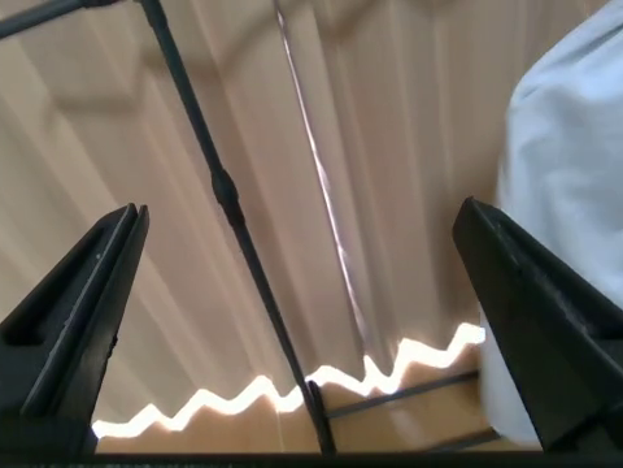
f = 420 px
1. How far is point (451,291) from where the picture was taken?
[A] 223 centimetres
[B] 59 centimetres
[C] 115 centimetres
[D] 432 centimetres
[C] 115 centimetres
2. Where along the depth axis is point (44,241), counting from the camera?
[A] 29 centimetres
[B] 139 centimetres
[C] 49 centimetres
[D] 83 centimetres
[D] 83 centimetres
3. Please report the distance between the lens and point (279,202).
[A] 357 centimetres
[B] 179 centimetres
[C] 711 centimetres
[D] 90 centimetres
[D] 90 centimetres
4. What distance separates point (120,191) from the camera?
[A] 157 centimetres
[B] 78 centimetres
[C] 39 centimetres
[B] 78 centimetres
5. Quick one: depth of point (266,52)?
[A] 103 centimetres
[B] 69 centimetres
[B] 69 centimetres
